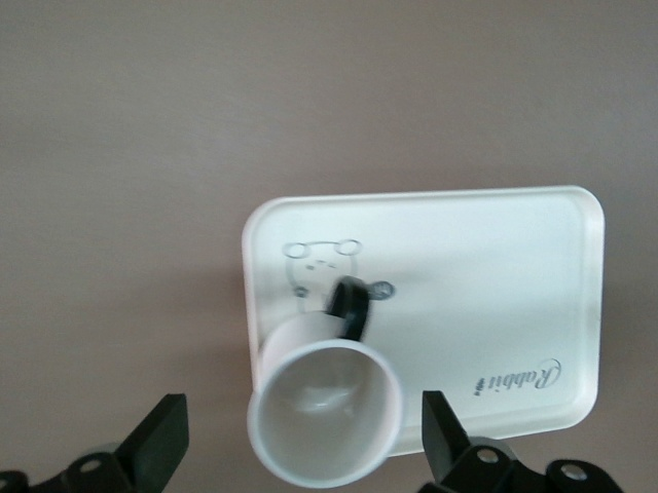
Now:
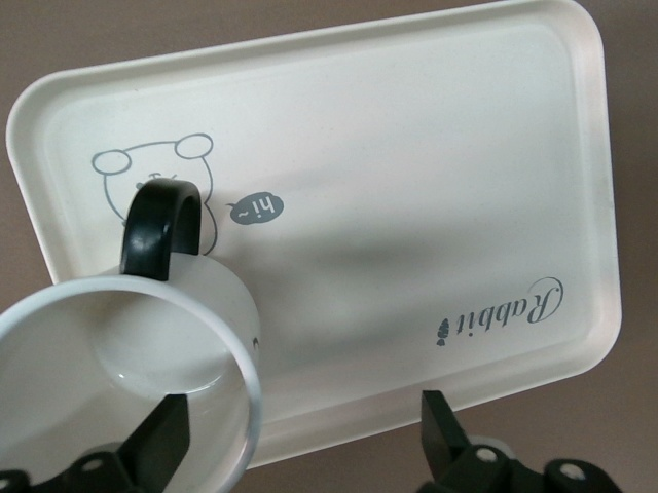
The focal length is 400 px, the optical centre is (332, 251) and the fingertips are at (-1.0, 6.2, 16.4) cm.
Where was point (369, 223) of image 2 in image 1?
[444, 309]
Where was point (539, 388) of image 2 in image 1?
[537, 434]
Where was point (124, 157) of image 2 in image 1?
[304, 248]
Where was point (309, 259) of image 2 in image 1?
[404, 327]
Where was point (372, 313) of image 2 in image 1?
[436, 368]
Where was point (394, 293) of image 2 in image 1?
[452, 356]
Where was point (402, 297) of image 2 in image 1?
[456, 359]
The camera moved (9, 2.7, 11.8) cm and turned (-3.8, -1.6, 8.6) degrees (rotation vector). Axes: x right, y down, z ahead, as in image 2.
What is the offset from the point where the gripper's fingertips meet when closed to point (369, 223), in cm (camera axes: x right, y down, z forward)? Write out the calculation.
Match in image 1: (444, 309)
Lens distortion: small
Without the rotation = (444, 309) rotated by (3.8, 1.6, -8.6) degrees = (461, 264)
Disparity in x = 461 - 369 = 92 px
Pixels from centre = 461 - 332 = 129 px
Depth = (focal length · move right - pixels from centre · move ahead) / disparity = (400 · 9 - 129 · 11.8) / 92 = (3600 - 1522.2) / 92 = 2077.8 / 92 = 22.6 cm
Right of the camera = (x - centre x) · depth / focal length = (369 - 332) · 22.6 / 400 = 2.1 cm
Down from the camera = (y - centre y) · depth / focal length = (223 - 251) · 22.6 / 400 = -1.6 cm
From the fingertips = (right, down, depth) - fingertips = (2.1, -1.6, 22.6) - (-1.0, 6.2, 16.4) = (3.1, -7.8, 6.2) cm
If I closed now, would that point be between the fingertips? no
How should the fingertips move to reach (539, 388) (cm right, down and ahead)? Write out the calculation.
Match in image 1: (537, 434)
Lens distortion: small, but the point shifts too little to triangulate reliably
Estimated depth ≈ 25.7 cm
Right of the camera ≈ 13.5 cm
Down from the camera ≈ 9.0 cm
From the fingertips = (right, down, depth) - fingertips = (13.5, 9.0, 25.7) - (-1.0, 6.2, 16.4) = (14.5, 2.8, 9.3) cm
If I closed now, would that point be between the fingertips? no
